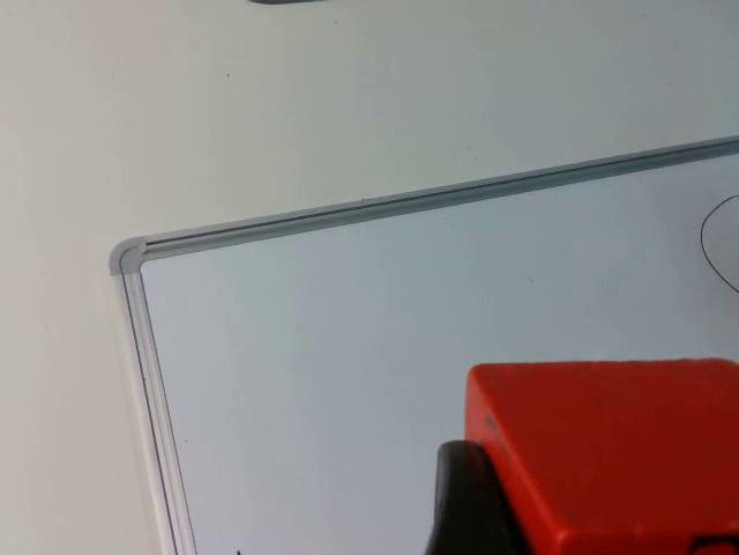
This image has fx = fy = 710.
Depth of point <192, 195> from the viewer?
Looks like 0.494 m.
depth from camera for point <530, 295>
Looks like 0.507 m.
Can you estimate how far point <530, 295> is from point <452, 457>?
roughly 0.414 m
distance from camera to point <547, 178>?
0.560 m, roughly.
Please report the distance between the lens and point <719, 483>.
0.093 m, roughly.
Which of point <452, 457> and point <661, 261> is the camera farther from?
I'd go with point <661, 261>.
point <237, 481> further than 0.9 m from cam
Nope.
